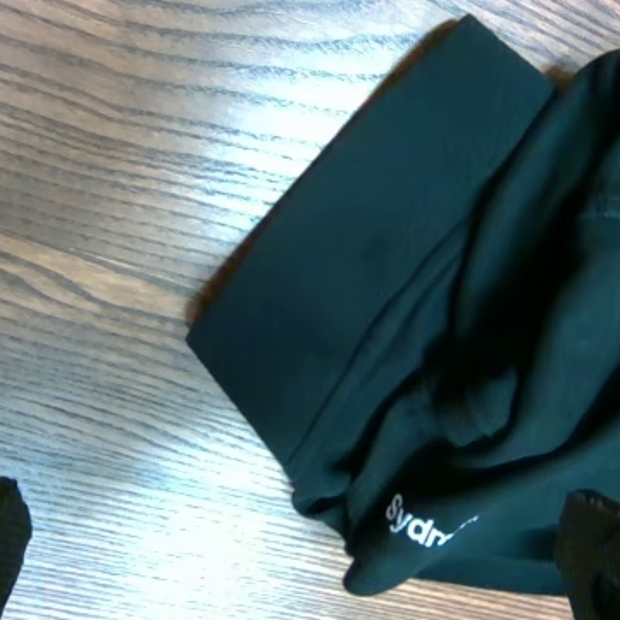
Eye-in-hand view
**Euclidean distance, fingertips → the black fabric at (517, 324)? I need it in cm. Roughly is fine.**
13 cm

